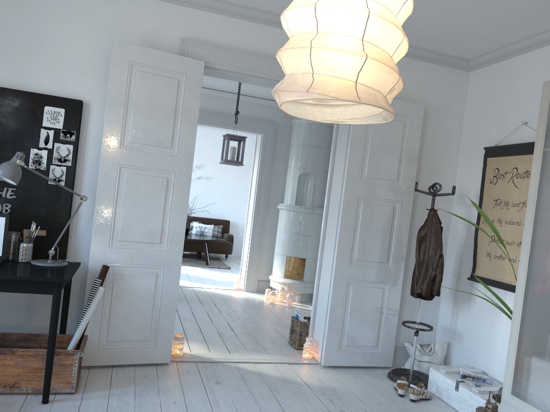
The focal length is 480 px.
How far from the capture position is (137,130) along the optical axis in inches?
136

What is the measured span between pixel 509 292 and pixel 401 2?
3.11 metres

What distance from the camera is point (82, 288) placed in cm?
353

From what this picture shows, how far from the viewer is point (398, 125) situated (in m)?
4.10

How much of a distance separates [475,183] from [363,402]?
6.86 ft

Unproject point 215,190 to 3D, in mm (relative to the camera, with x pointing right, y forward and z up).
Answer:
(-1348, 10816, 559)

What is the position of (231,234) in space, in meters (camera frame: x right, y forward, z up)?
(-0.94, 10.38, -0.42)

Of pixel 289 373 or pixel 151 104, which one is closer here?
pixel 151 104

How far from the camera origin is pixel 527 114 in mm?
3660

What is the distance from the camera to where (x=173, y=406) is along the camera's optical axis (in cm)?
299

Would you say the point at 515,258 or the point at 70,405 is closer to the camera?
the point at 70,405

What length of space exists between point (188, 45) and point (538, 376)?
4.28 m

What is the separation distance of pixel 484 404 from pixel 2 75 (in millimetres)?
3994

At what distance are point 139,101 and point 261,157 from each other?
3.58 meters

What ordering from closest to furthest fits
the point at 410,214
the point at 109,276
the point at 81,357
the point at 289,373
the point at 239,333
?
1. the point at 81,357
2. the point at 109,276
3. the point at 289,373
4. the point at 410,214
5. the point at 239,333

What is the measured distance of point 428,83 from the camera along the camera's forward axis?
14.0 feet

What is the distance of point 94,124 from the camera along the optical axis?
3.49m

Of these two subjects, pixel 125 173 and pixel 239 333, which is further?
pixel 239 333

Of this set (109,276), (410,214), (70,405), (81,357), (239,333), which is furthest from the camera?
(239,333)

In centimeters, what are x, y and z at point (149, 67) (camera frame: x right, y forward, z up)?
(-91, 345, 107)

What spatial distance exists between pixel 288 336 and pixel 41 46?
338 cm

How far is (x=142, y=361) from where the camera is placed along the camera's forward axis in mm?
3579

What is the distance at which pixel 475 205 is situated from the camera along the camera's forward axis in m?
3.01
